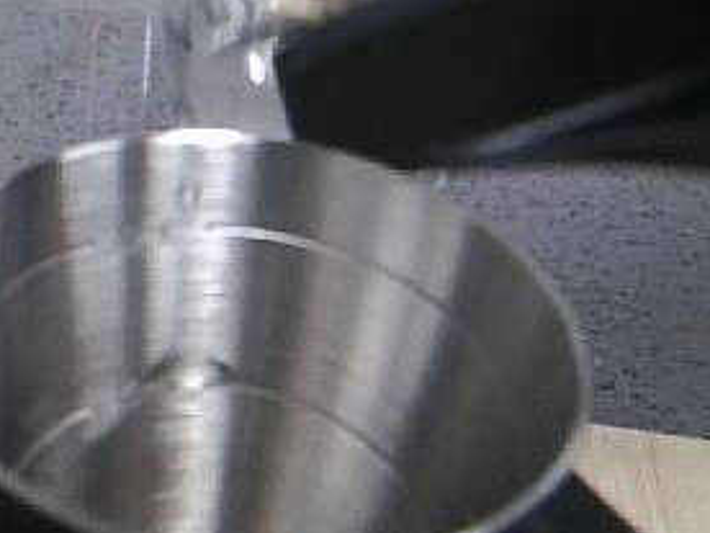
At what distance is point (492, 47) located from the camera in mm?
163

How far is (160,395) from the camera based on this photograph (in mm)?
113

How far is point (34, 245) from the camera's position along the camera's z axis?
99mm

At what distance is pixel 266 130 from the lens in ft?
0.59

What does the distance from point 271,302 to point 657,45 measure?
8.2 centimetres

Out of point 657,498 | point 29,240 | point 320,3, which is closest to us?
point 29,240

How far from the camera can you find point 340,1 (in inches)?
6.32

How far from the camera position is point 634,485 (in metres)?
0.33

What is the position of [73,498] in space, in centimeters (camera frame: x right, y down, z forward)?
(-2.4, 1.9, 11.0)

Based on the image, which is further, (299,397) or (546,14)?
(546,14)

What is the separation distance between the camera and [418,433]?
109 millimetres

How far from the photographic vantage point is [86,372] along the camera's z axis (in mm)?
108

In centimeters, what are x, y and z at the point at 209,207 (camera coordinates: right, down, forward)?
(-1.2, -0.5, 10.8)

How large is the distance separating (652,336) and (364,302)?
314mm

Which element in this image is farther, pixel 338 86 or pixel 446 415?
pixel 338 86

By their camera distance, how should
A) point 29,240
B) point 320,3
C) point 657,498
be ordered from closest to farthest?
1. point 29,240
2. point 320,3
3. point 657,498

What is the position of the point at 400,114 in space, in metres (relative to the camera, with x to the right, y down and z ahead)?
(0.006, -0.020, 0.166)

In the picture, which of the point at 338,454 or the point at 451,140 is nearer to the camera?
the point at 338,454

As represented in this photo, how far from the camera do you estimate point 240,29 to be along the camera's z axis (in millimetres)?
167

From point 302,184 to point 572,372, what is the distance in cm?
2.9
